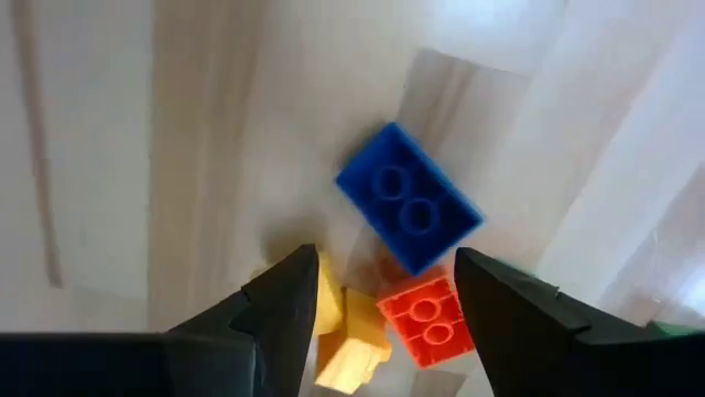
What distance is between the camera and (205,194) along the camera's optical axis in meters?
0.147

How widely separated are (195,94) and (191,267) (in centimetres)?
7.9

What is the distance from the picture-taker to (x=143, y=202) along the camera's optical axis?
0.147 meters

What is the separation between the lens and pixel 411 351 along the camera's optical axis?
16.3 cm

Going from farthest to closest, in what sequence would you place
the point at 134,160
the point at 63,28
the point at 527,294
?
the point at 134,160
the point at 63,28
the point at 527,294

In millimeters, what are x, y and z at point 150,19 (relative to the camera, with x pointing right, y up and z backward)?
(-69, 60, -118)

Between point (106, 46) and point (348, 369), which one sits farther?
point (348, 369)

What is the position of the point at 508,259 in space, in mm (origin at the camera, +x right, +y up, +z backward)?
(71, -27, -168)

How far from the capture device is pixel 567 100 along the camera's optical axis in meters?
0.135

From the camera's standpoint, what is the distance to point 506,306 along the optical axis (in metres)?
0.078

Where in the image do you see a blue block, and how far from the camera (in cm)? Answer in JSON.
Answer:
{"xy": [410, 212], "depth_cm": 12.9}

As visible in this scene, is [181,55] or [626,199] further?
[626,199]

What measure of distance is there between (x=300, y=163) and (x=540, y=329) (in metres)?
0.103

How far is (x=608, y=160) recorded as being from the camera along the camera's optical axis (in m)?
0.147

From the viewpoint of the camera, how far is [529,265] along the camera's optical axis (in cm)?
17.0

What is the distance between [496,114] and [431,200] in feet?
0.145

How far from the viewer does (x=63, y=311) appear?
17.2 centimetres

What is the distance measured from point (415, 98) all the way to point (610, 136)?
81 millimetres
